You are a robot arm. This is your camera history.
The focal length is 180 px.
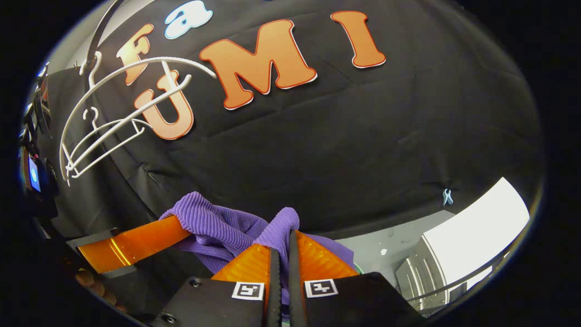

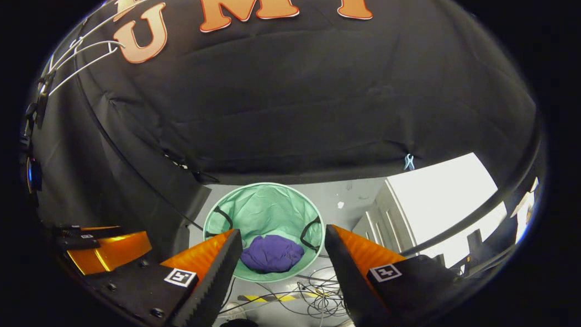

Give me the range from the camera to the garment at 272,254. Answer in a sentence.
I'd say 70.1 centimeters.
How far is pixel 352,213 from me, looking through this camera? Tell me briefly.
About 125.0 centimeters from the camera.
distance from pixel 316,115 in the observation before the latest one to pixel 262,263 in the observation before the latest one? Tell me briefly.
Looks like 65.8 centimeters.
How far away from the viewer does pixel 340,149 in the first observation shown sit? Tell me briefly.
Somewhere near 76.4 centimeters.
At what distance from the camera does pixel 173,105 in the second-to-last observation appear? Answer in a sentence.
That's 58.1 centimeters.
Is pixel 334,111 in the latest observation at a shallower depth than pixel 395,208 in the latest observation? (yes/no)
No.
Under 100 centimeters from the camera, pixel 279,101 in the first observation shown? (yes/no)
Yes.
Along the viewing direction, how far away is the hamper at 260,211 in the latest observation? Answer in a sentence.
The camera is 75.5 centimeters from the hamper at 260,211 in the latest observation.
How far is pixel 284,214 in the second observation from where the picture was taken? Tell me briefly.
80.2 centimeters or so.
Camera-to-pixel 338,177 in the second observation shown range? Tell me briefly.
Roughly 139.0 centimeters from the viewpoint.
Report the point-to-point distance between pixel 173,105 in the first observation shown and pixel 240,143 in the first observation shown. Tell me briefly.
Just about 35.3 centimeters.
